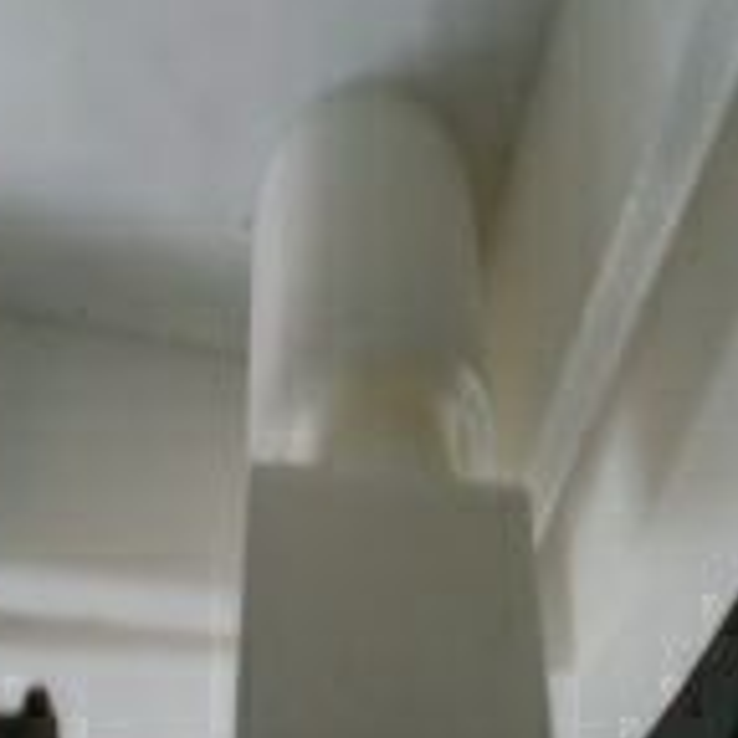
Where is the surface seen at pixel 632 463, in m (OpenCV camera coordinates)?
(0.037, 0.007, 0.115)

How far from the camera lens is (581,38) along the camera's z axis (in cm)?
10.2

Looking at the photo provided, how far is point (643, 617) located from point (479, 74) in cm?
5.3

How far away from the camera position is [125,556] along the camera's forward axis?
115mm

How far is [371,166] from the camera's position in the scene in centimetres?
10.3

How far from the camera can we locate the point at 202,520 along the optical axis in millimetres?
120

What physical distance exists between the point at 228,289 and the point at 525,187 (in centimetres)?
4.5

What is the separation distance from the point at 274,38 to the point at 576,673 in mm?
74

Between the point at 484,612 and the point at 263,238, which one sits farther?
the point at 263,238

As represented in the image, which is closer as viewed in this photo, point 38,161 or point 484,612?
point 484,612

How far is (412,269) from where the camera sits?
0.10 meters

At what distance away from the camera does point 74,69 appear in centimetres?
10.5

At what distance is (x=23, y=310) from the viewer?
0.12 meters

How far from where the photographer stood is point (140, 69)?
10.6 cm

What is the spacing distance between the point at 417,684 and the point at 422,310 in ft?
0.09

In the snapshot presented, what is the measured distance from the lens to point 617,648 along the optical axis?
0.13 meters

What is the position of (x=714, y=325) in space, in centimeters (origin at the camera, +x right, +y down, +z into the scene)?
(4.2, -0.3, 10.0)

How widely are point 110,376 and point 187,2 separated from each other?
38mm

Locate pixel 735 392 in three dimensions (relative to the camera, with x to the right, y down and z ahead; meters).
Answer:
(0.045, 0.002, 0.102)
